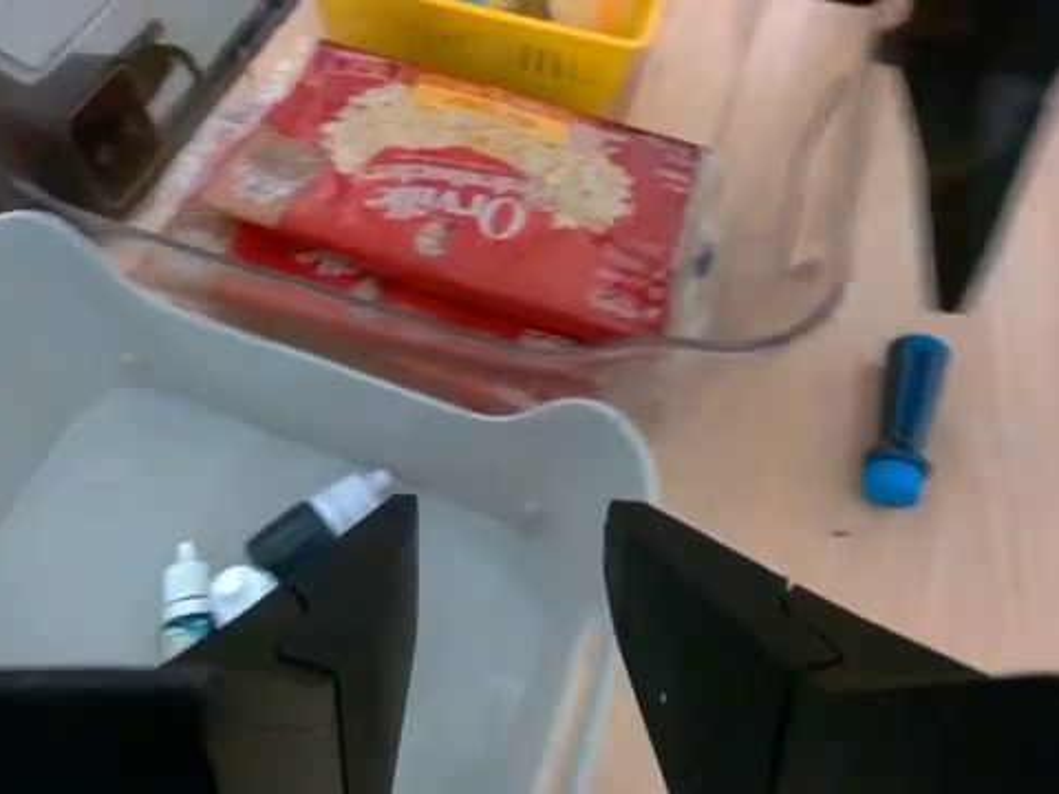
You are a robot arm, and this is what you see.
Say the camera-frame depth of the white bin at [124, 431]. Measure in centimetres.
24.6 cm or so.

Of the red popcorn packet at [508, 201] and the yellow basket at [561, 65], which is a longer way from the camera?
Farther: the yellow basket

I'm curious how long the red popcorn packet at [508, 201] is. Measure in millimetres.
Roughly 159 mm at its longest.

